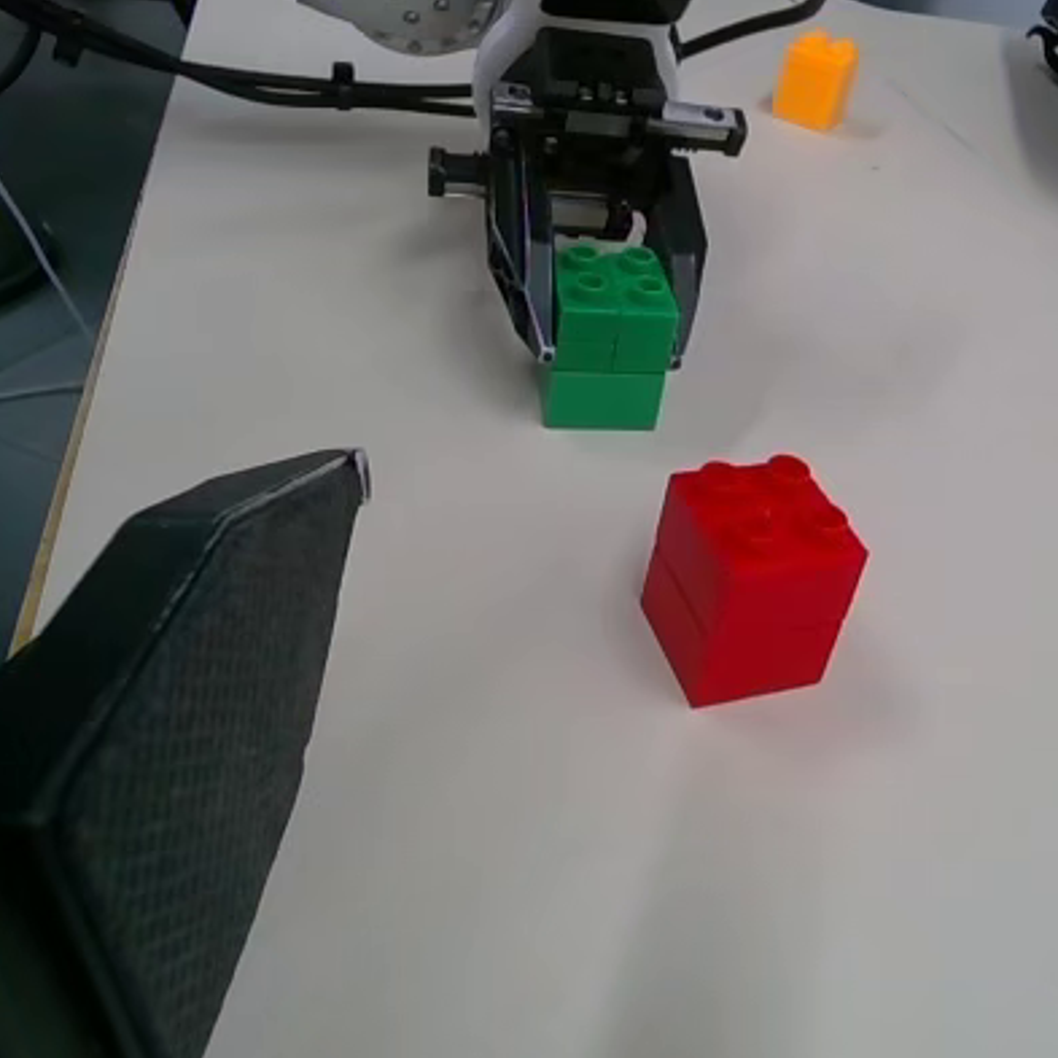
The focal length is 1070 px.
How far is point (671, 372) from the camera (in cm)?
33.1
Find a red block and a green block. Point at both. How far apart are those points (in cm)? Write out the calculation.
Red block: at (755, 566), depth ≈ 20.9 cm
Green block: at (582, 399), depth ≈ 29.1 cm
Difference in the image plane ≈ 5.3 cm
Depth difference = 29.1 - 20.9 = 8.2 cm
Distance = √(difference in the image plane² + depth difference²) = √(5.3² + 8.2²) = 9.8 cm
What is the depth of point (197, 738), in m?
0.066
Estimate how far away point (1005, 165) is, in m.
0.586
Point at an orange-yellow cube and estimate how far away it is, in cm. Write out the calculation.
Position in the image: (822, 63)
Opposite edges: (805, 124), (827, 36)
Span in pixels = √((827 - 805)² + (124 - 36)²) = 91 px
True span ≈ 4.7 cm
Depth = focal length × true span / span in pixels = 1070 × 4.7 / 91 = 55.3 cm
